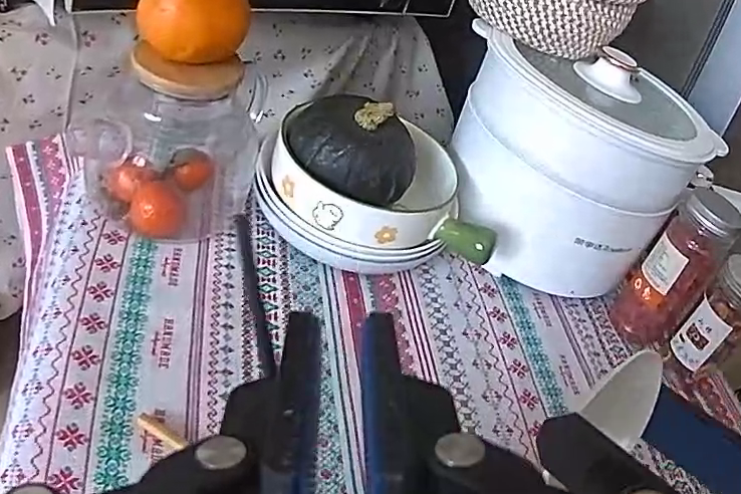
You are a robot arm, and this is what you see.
State whether the dark squash near 344,140 lies to the right or left of the white steamer pot near 600,127 as seen in the image.
Answer: left
To land on the white steamer pot near 600,127, should the wooden chopstick near 149,425 move up or down on screen?
Answer: up
Hey, can you tell me if the dark squash near 344,140 is wider than 8 inches? True or false?
Answer: false
